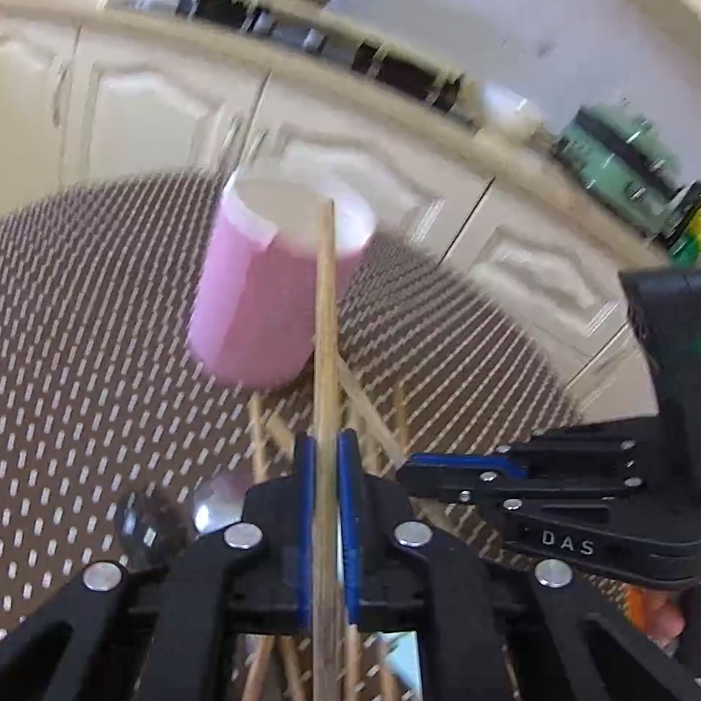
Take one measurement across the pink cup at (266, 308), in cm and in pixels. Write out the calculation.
Physical size ≈ 13.1 cm
Edge pixels: (241, 384), (310, 176)
Size in pixels = sqrt((310 - 241)^2 + (384 - 176)^2) = 219 px
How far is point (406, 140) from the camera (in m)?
0.676
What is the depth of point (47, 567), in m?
0.157
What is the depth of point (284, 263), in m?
0.213
